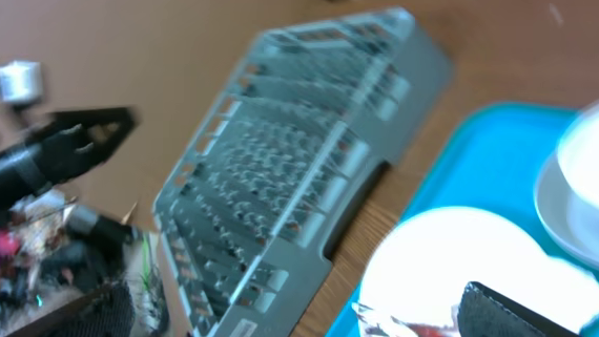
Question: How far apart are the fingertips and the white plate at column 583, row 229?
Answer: It's 269 mm.

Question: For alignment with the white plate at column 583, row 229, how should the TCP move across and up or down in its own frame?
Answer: Move the gripper 216 mm to the right and 72 mm down.

